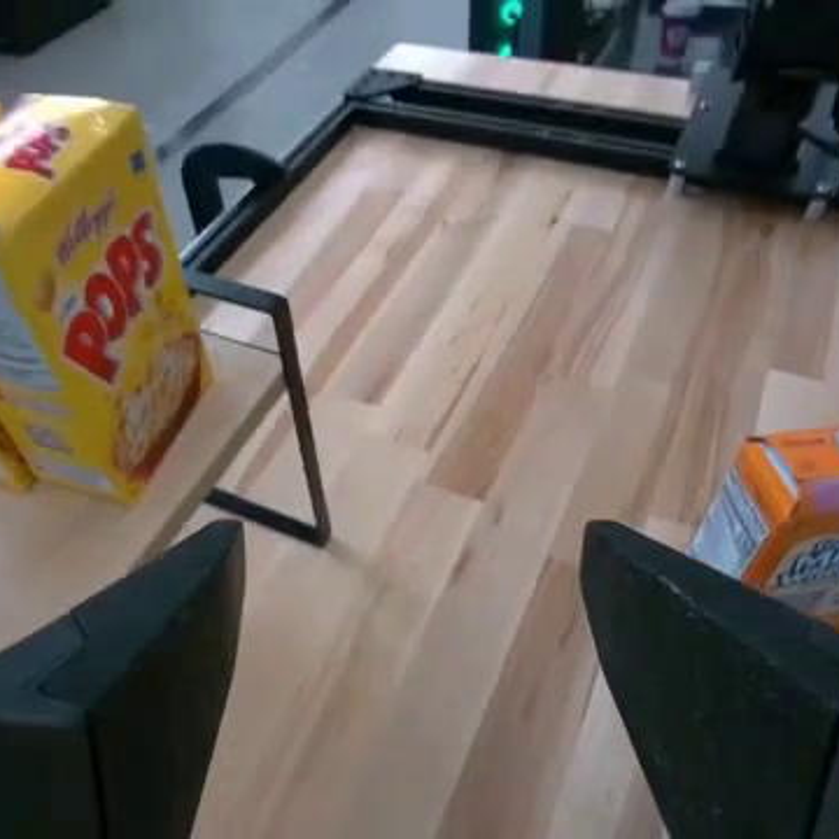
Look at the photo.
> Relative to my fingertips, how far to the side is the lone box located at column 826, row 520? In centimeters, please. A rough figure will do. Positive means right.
+17
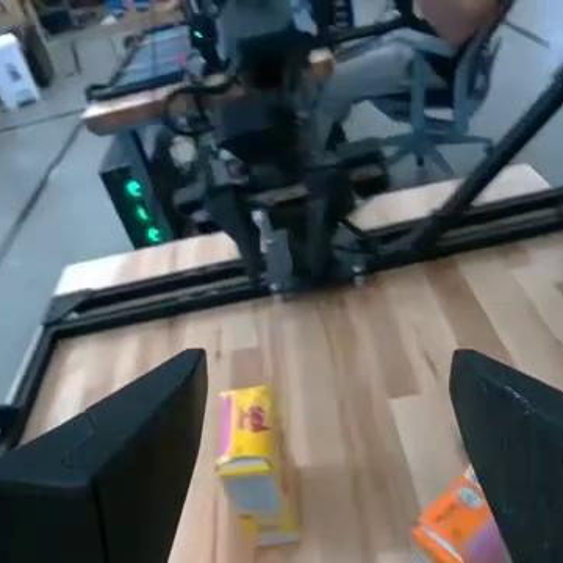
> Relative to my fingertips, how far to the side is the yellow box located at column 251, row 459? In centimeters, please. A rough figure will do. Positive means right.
-4
